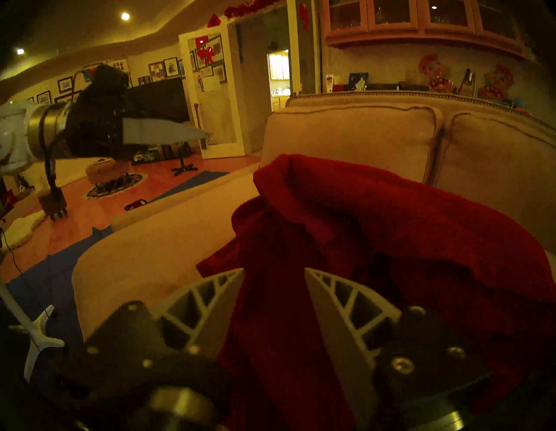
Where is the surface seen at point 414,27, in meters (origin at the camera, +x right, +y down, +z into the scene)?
(1.045, -1.389, 1.212)

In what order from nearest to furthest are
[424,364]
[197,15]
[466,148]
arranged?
[424,364]
[466,148]
[197,15]

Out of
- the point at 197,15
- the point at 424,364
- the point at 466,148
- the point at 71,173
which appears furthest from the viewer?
the point at 71,173

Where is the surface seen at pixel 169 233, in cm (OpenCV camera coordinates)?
(-23.9, 4.6, 47.0)

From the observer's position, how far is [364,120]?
0.60 m

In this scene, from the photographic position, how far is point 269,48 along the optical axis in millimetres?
3116

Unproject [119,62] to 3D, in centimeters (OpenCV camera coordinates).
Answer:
(-312.3, -304.7, 349.3)

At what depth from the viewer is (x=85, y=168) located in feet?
12.07

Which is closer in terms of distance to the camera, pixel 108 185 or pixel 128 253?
pixel 128 253

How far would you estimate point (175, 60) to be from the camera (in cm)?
375.1

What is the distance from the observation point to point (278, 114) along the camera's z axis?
0.84 metres

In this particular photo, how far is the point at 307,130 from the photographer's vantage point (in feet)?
2.36

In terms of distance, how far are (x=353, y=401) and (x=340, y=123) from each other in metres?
0.70

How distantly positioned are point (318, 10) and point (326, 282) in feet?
8.65

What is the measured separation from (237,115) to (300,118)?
285.8 cm

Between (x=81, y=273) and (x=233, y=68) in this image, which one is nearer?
(x=81, y=273)

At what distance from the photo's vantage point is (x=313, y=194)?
18.2cm

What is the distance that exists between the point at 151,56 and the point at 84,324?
5.25 meters

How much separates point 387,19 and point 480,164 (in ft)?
5.67

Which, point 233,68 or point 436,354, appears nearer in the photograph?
point 436,354

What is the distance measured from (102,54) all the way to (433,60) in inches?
206.12

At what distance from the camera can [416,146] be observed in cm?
53.0

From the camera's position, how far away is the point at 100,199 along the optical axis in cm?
259.4
